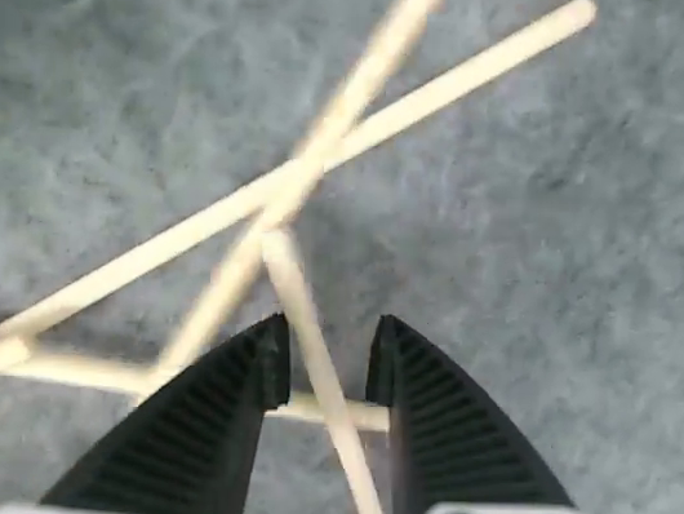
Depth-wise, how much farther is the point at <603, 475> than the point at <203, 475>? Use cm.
7.5 centimeters
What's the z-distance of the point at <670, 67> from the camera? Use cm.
12.7 centimeters
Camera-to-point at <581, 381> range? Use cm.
15.1 centimeters
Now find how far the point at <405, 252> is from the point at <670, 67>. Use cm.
7.0 centimeters
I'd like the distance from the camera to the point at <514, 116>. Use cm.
12.6 centimeters
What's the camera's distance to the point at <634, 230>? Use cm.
13.9 centimeters
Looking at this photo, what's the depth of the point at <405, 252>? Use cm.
13.2 centimeters
